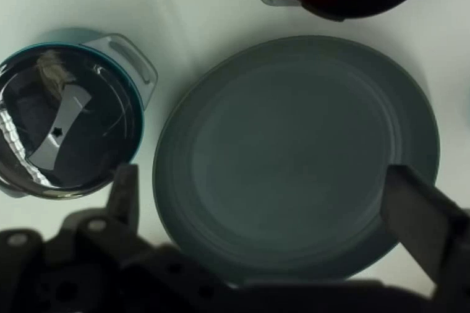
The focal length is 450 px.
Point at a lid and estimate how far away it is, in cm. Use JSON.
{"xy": [95, 137], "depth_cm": 32.0}
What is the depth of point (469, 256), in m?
0.095
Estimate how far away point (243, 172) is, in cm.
43.0
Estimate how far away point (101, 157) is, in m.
0.326
